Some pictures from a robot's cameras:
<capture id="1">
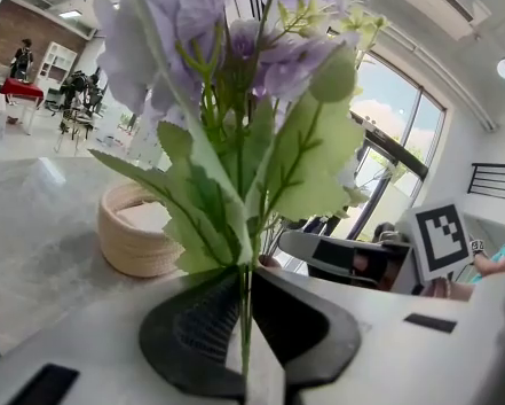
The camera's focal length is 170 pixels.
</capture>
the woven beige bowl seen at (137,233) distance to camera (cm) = 19.0
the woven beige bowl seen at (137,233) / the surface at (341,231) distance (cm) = 405.9
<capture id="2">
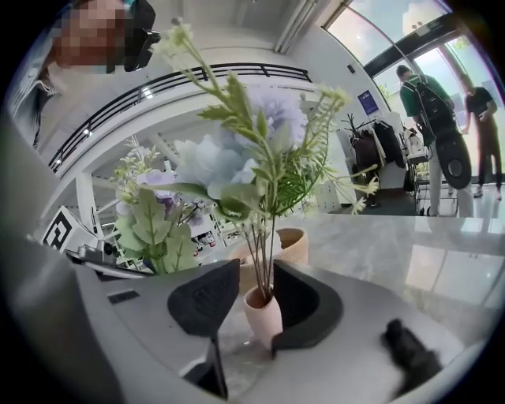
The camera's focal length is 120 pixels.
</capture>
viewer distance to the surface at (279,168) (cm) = 8.8
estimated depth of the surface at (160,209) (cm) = 11.4
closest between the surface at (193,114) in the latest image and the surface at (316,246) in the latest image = surface at (316,246) in the latest image
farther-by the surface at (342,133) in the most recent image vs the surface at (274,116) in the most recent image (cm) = 204.3
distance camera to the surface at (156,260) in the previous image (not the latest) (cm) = 22.7
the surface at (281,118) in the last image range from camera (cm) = 8.3
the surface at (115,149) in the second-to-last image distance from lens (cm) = 308.6
